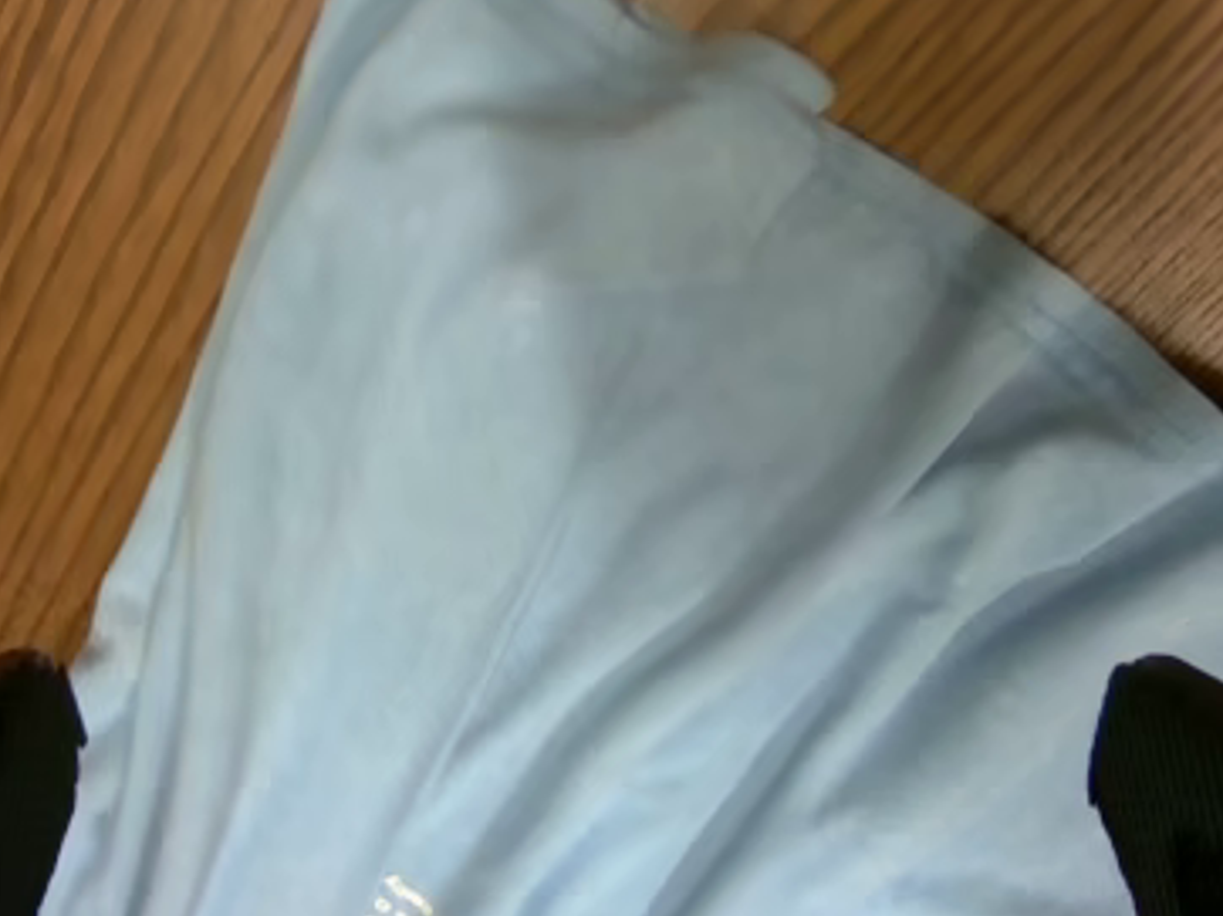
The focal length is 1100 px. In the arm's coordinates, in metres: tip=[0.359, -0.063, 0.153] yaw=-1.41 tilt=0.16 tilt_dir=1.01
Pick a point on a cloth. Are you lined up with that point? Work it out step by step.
Cloth: at (687, 505)
Spot straight below the gripper: (676, 243)
Gap right in the picture ≈ 0.005 m
Gap up in the picture ≈ -0.066 m
Picture right, in the arm's axes = (cos(yaw), sin(yaw)) = (cos(-1.41), sin(-1.41)) = (0.160, -0.987)
Picture up, in the arm's axes = (-sin(yaw), cos(yaw)) = (0.987, 0.160)
Move = gap right × picture right + gap up × picture up = 0.005 × (0.160, -0.987) + (-0.066) × (0.987, 0.160) = (-0.064, -0.015) m
Target = tip + move = (0.359, -0.063) + (-0.064, -0.015) = (0.295, -0.078) m
Length of the move = √((-0.064)² + (-0.015)²) = 0.066 m
Lined up (within 0.02 m)? 0.066 ≥ 0.02, so no
